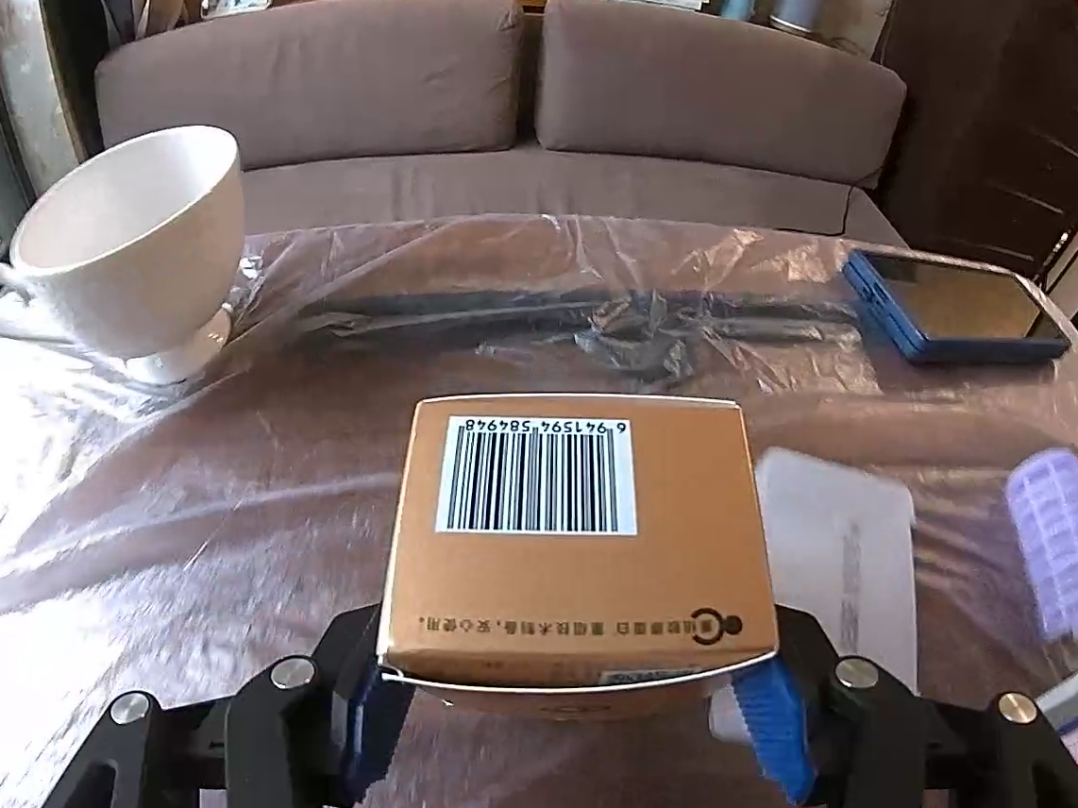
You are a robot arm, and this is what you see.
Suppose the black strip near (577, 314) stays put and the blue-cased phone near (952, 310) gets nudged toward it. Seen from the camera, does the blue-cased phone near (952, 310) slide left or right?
left
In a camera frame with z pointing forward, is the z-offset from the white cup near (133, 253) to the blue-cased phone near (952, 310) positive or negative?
positive
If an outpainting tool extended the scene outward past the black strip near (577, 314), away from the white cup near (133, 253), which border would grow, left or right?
right
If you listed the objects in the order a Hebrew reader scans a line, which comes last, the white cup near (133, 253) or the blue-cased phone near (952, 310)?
the white cup
